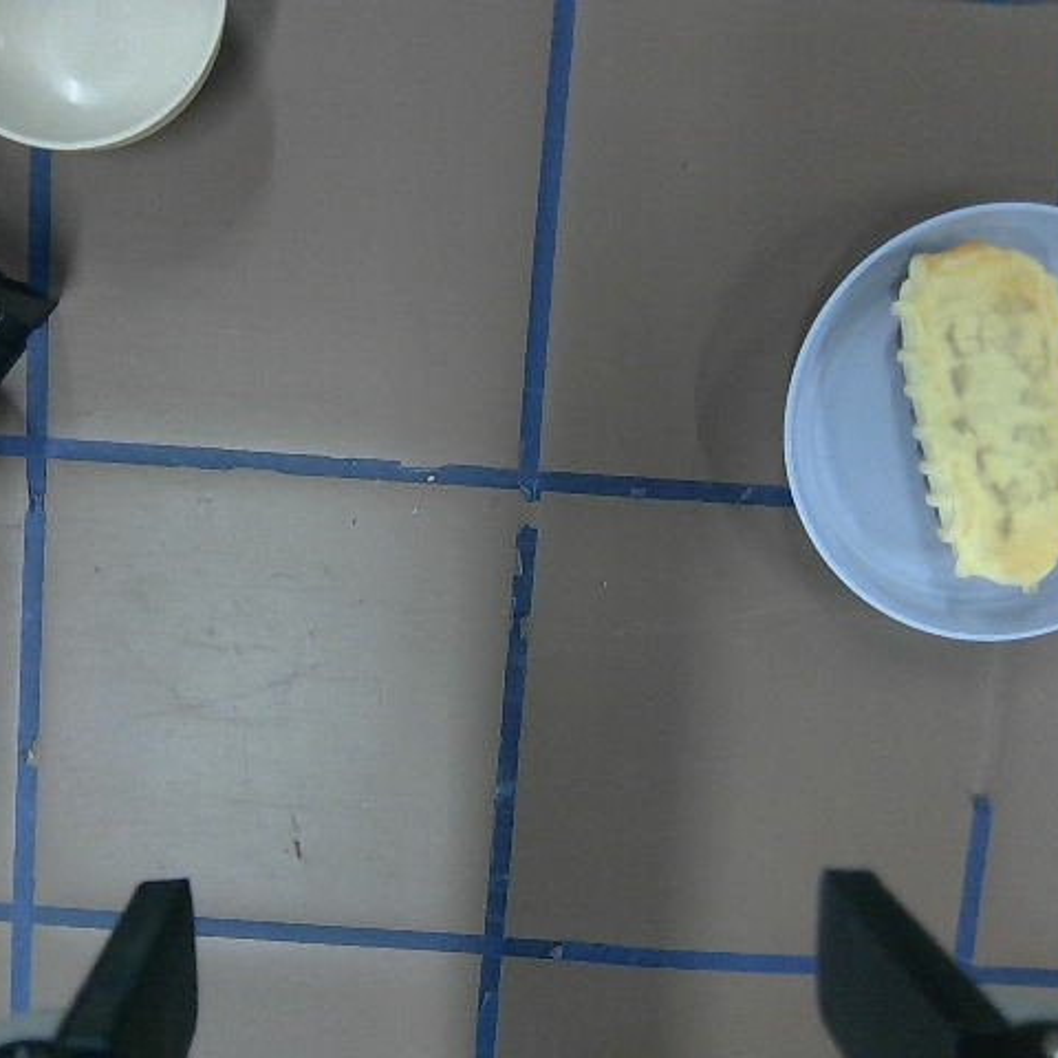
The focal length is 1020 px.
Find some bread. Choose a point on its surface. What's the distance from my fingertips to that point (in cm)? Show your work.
Where the fingertips would meet: pixel (497, 899), depth ~ 16.0 cm
Bread: pixel (988, 364), depth ~ 44.0 cm
Ahead = object depth - fingertip depth = 44.0 - 16.0 = 28.0 cm
Right of the fingertips ~ 23.3 cm
Down from the fingertips ~ -13.0 cm
Distance = sqrt(ahead**2 + right**2 + down**2) = sqrt(28.0**2 + 23.3**2 + (-13.0)**2) = 38.7 cm
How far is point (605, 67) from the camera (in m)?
0.472
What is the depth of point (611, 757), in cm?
51.2
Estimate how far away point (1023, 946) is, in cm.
52.2
